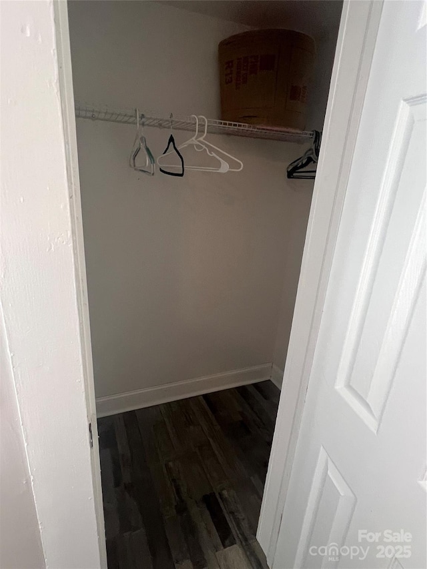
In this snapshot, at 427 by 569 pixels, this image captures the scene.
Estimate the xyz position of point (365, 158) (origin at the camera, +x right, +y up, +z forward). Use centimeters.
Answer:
(34, 28, 75)

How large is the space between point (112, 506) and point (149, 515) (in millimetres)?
179

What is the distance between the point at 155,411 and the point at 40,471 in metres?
1.50

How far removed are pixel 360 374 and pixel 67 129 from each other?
2.58 ft

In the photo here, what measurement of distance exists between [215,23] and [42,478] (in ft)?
6.37

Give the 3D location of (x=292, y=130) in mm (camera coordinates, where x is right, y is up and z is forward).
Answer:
(383, 747, 1622)

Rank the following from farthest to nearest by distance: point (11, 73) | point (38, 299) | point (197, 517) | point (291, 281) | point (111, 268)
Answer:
point (291, 281), point (111, 268), point (197, 517), point (38, 299), point (11, 73)

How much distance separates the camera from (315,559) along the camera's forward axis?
1.03m

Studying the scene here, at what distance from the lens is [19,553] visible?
74 cm

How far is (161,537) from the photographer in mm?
1425

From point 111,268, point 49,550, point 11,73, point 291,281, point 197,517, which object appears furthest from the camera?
point 291,281

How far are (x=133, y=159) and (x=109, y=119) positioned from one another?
7.6 inches

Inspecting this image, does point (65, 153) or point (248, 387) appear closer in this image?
point (65, 153)

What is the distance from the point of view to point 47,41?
1.48 feet

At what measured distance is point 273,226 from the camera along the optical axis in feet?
6.86

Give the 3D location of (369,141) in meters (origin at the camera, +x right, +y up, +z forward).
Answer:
(0.35, 0.32, 0.74)

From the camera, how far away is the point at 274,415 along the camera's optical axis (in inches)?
84.9

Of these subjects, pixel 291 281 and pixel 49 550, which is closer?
pixel 49 550

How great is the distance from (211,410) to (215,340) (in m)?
0.45

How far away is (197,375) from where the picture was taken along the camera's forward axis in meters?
2.28

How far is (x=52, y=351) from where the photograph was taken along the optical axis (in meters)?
0.60

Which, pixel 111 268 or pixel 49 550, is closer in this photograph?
pixel 49 550

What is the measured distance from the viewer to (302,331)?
1030 millimetres
